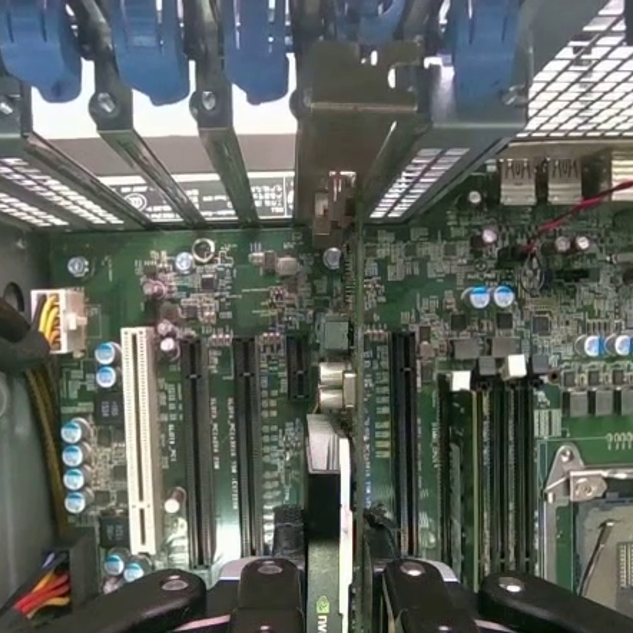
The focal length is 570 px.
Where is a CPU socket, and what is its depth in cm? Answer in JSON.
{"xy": [627, 544], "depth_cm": 23.0}
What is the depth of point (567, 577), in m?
0.23
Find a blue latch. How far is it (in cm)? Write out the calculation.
Location: (149, 43)
Opposite edges: (117, 56), (182, 44)
Size in the image = √((182 − 117)² + (56 − 44)²) = 66 px
Physical size ≈ 1.2 cm
Depth = focal length × physical size / size in the image = 570 × 1.2 / 66 = 10.4 cm
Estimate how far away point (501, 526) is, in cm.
22.8
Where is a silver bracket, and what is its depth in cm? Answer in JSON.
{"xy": [342, 131], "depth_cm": 12.2}
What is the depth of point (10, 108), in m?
0.11
